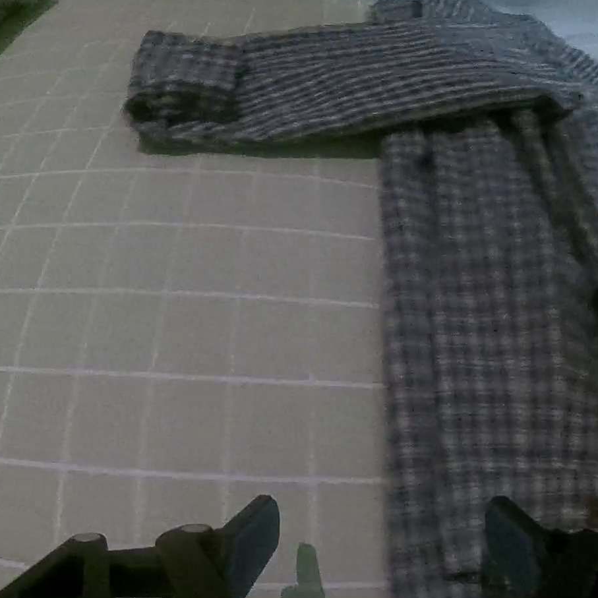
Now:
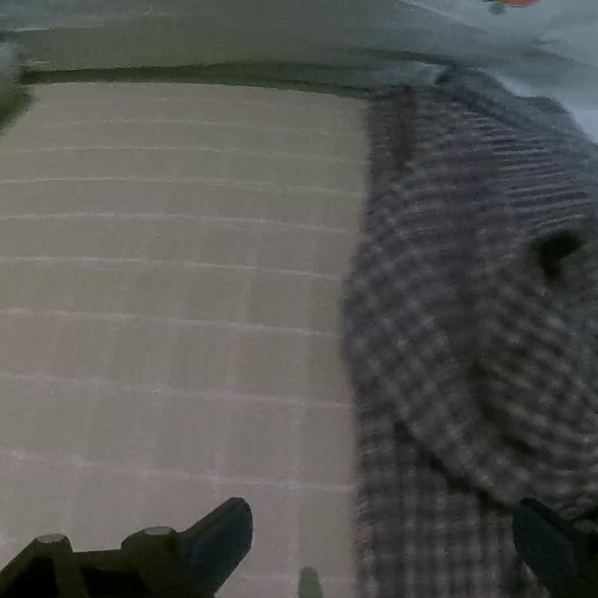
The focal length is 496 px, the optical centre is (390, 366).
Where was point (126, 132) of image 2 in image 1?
[148, 21]
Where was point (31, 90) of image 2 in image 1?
out of view
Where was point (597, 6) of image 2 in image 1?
out of view
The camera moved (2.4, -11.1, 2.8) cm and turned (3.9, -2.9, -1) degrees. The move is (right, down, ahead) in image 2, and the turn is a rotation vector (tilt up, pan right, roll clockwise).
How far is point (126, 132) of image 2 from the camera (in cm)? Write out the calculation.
Same point in image 1: (148, 21)
Lens distortion: too large to triangulate
Depth ≈ 36.5 cm
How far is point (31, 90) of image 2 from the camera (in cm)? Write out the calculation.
Same point in image 1: out of view, so can't triangulate
Depth ≈ 37.3 cm
